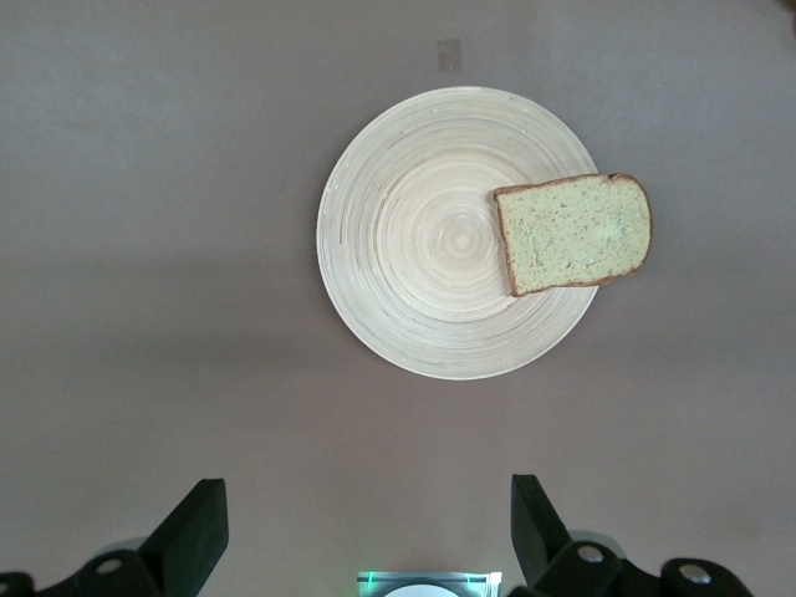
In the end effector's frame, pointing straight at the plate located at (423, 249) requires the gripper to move up.
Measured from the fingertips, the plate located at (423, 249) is 38 centimetres away.
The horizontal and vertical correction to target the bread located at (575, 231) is 18 centimetres right and 11 centimetres up.
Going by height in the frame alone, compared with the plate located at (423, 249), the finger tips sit lower.
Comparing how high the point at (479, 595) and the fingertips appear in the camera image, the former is lower.
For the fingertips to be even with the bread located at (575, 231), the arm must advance 33 centimetres.
